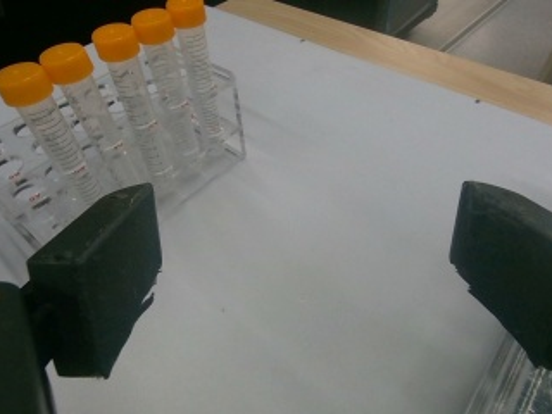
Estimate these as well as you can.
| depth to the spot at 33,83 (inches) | 6 |
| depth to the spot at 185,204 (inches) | 11 |
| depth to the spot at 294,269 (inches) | 9 |
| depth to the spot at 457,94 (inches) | 13 |
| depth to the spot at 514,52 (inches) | 67 |
